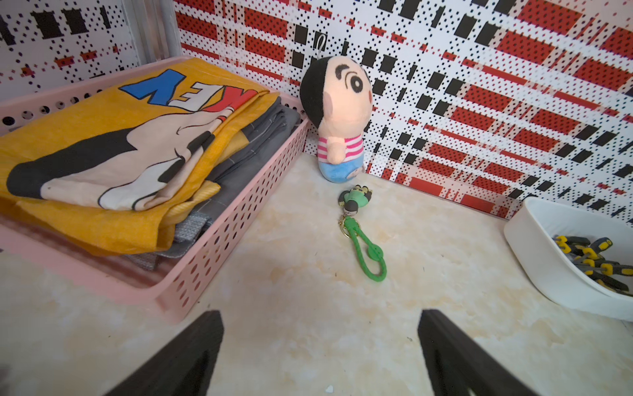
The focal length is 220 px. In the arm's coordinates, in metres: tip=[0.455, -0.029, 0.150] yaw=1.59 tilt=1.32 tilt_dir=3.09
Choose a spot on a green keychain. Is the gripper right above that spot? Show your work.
Green keychain: at (354, 198)
Going straight down, the gripper lands at: (280, 390)
Error right in the picture ~ 0.084 m
Error up in the picture ~ 0.214 m
Picture right, in the arm's axes = (cos(yaw), sin(yaw)) = (cos(1.59), sin(1.59)) = (-0.019, 1.000)
Picture up, in the arm's axes = (-sin(yaw), cos(yaw)) = (-1.000, -0.019)
Move = error right * picture right + error up * picture up = 0.084 * (-0.019, 1.000) + 0.214 * (-1.000, -0.019) = (-0.216, 0.080) m
Target = tip + move = (0.455, -0.029) + (-0.216, 0.080) = (0.239, 0.051) m
Length of the move = sqrt((-0.216)**2 + 0.080**2) = 0.230 m
Lined up (within 0.02 m)? 0.230 >= 0.02, so no
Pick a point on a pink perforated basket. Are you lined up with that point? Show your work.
Pink perforated basket: at (168, 289)
Going straight down, the gripper lands at: (280, 390)
Error right in the picture ~ -0.091 m
Error up in the picture ~ 0.038 m
Picture right, in the arm's axes = (cos(yaw), sin(yaw)) = (cos(1.59), sin(1.59)) = (-0.019, 1.000)
Picture up, in the arm's axes = (-sin(yaw), cos(yaw)) = (-1.000, -0.019)
Move = error right * picture right + error up * picture up = -0.091 * (-0.019, 1.000) + 0.038 * (-1.000, -0.019) = (-0.036, -0.092) m
Target = tip + move = (0.455, -0.029) + (-0.036, -0.092) = (0.419, -0.121) m
Length of the move = sqrt((-0.036)**2 + (-0.092)**2) = 0.099 m
Lined up (within 0.02 m)? 0.099 >= 0.02, so no
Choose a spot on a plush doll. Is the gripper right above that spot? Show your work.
Plush doll: at (335, 89)
Going straight down, the gripper lands at: (280, 390)
Error right in the picture ~ 0.018 m
Error up in the picture ~ 0.254 m
Picture right, in the arm's axes = (cos(yaw), sin(yaw)) = (cos(1.59), sin(1.59)) = (-0.019, 1.000)
Picture up, in the arm's axes = (-sin(yaw), cos(yaw)) = (-1.000, -0.019)
Move = error right * picture right + error up * picture up = 0.018 * (-0.019, 1.000) + 0.254 * (-1.000, -0.019) = (-0.254, 0.013) m
Target = tip + move = (0.455, -0.029) + (-0.254, 0.013) = (0.201, -0.016) m
Length of the move = sqrt((-0.254)**2 + 0.013**2) = 0.254 m
Lined up (within 0.02 m)? 0.254 >= 0.02, so no
